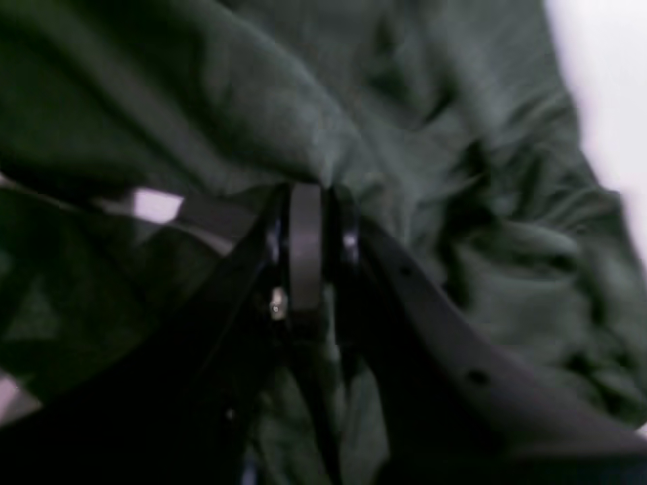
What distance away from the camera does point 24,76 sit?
10.9cm

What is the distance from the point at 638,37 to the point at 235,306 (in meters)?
0.316

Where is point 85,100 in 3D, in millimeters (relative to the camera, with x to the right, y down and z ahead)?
(-74, -44, 114)

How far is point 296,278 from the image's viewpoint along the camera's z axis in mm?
96

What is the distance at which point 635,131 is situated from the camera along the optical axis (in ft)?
0.834

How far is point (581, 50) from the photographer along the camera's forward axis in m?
0.226

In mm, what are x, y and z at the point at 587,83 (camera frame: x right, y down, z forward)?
(165, -100, 232)

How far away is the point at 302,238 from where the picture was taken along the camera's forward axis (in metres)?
0.097

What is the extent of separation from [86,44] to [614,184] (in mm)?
309

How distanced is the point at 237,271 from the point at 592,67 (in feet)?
0.873

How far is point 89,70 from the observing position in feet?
0.360

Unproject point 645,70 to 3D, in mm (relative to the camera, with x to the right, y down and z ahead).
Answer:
(216, -116, 248)

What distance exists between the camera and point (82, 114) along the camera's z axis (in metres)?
0.114

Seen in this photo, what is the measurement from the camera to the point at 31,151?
114 mm

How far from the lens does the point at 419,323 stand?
65 millimetres
